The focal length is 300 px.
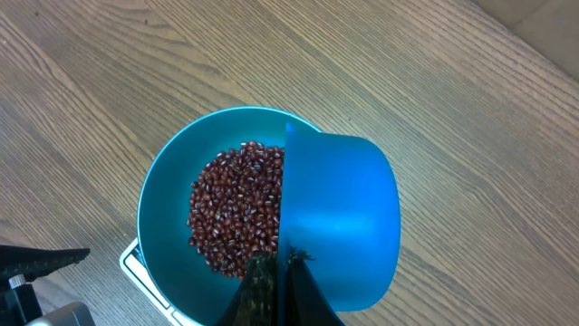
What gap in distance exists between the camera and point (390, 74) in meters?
0.328

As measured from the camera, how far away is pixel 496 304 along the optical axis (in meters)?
0.300

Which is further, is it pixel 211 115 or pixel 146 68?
pixel 146 68

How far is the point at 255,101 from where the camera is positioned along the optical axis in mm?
328

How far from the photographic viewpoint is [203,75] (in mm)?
333

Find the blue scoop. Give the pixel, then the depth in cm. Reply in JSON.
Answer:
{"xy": [339, 217], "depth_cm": 8.7}

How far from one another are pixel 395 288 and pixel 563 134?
0.244m

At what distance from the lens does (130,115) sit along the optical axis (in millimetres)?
330

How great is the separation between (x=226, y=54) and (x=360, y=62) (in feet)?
0.500

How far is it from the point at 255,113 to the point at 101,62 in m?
0.234

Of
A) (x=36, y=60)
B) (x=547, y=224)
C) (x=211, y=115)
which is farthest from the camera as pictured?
(x=36, y=60)

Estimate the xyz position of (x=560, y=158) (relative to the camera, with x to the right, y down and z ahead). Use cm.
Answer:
(28.8, -0.5, 31.3)

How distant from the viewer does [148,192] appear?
0.729ft

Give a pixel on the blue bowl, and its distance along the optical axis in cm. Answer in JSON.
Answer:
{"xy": [158, 217], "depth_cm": 23.6}

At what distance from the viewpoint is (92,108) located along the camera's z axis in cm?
33.1

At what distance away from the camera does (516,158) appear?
0.314m

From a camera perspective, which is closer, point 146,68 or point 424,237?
point 424,237

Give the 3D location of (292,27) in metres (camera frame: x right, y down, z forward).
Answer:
(0.003, -0.156, 0.336)

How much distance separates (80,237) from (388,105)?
1.209 ft
